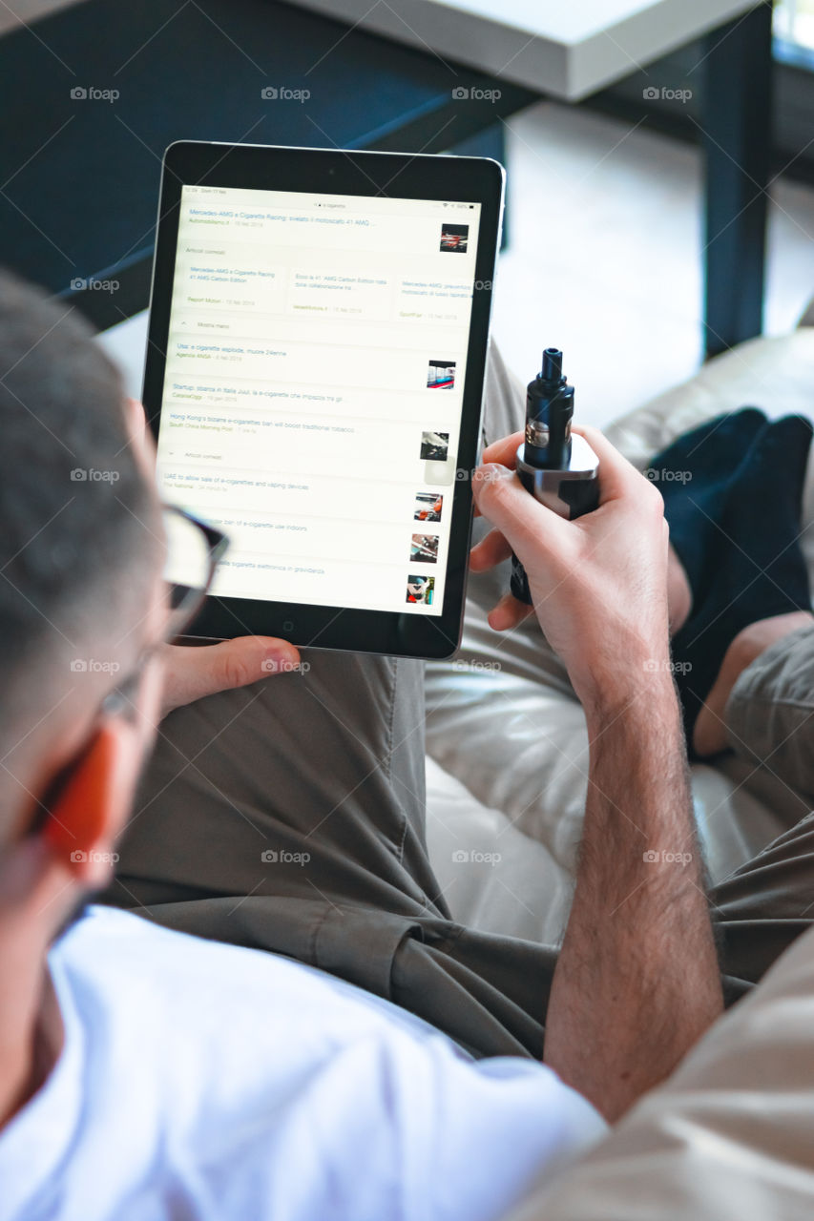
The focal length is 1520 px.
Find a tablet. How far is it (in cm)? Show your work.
Location: (324, 383)
Edges: (309, 149), (343, 648)
Size in the image = √((343 − 309)² + (648 − 149)²) = 500 px
Physical size ≈ 23.3 cm
Distance = focal length × physical size ÷ size in the image = 1520 × 23.3 ÷ 500 = 70.8 cm
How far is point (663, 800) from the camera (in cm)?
64.1
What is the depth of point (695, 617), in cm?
92.7
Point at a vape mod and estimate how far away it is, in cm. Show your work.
Location: (553, 456)
Edges: (530, 605), (556, 348)
Size in the image = √((556 − 530)² + (605 − 348)²) = 258 px
Physical size ≈ 11.7 cm
Distance = focal length × physical size ÷ size in the image = 1520 × 11.7 ÷ 258 = 68.9 cm
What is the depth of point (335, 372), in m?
0.705
